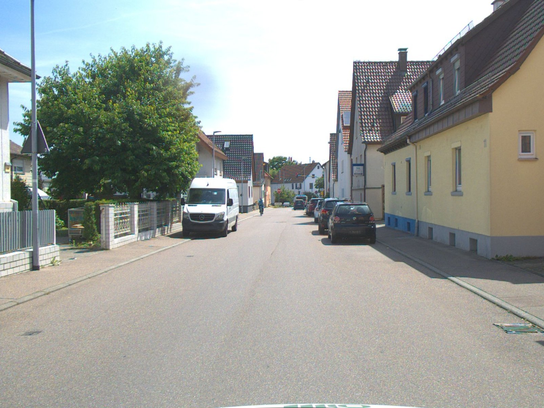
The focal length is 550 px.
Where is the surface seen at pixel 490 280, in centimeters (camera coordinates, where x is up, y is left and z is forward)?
(-133, -397, 983)

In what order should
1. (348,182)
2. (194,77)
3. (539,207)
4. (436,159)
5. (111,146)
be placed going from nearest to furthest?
(539,207) < (436,159) < (111,146) < (194,77) < (348,182)

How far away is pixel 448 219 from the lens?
16918 mm

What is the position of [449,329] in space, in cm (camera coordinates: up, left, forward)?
(-144, -213, 648)

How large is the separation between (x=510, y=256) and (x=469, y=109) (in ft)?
12.0

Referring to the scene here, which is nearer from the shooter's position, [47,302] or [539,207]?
[47,302]

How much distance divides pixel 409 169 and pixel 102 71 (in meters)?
14.2

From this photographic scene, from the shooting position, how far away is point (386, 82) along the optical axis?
39.2 metres

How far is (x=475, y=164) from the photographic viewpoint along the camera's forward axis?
14304 mm

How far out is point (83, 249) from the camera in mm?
18187

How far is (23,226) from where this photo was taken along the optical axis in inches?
494

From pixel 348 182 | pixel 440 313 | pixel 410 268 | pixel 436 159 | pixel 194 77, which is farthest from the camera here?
pixel 348 182

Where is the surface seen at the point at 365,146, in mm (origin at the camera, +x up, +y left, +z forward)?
(3711, -6298, 36828)

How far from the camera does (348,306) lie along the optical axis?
26.0 feet

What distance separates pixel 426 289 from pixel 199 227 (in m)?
15.7

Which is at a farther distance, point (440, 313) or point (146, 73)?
point (146, 73)

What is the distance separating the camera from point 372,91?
1526 inches

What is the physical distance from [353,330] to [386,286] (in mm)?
3474

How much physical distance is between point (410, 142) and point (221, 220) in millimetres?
8657

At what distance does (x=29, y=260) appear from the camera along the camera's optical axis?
12.6 meters

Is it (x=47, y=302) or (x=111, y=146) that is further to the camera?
(x=111, y=146)

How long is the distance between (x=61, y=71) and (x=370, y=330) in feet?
66.6

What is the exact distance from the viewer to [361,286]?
984cm
